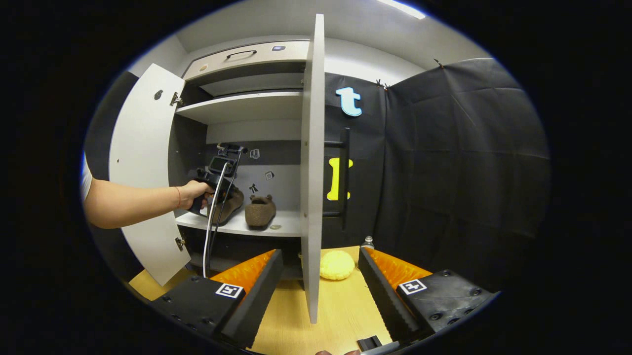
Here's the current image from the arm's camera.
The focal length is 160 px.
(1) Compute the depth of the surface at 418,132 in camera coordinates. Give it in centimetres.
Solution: 78.1 cm
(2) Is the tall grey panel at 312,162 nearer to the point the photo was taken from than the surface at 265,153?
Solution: Yes
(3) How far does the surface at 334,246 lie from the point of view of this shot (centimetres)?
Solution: 112.6 cm
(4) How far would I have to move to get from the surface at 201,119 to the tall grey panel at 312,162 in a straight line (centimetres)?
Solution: 65.4 cm
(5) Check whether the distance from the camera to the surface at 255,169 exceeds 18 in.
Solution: Yes
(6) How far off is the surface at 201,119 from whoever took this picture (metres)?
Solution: 0.492 m
